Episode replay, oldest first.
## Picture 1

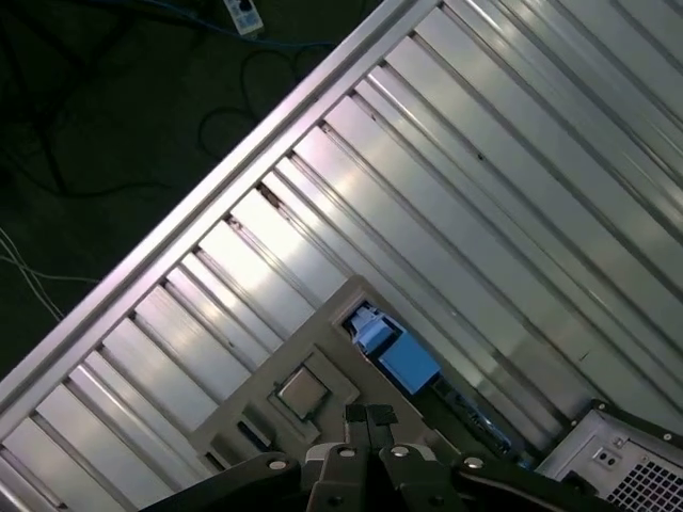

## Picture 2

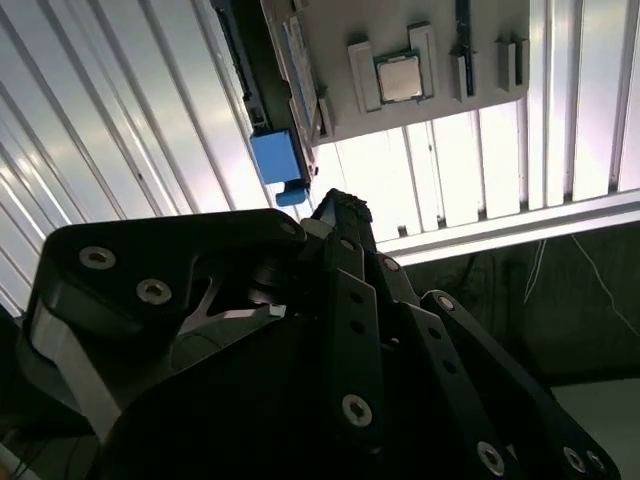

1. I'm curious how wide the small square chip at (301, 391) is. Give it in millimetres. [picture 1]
Around 33 millimeters, I'd say.
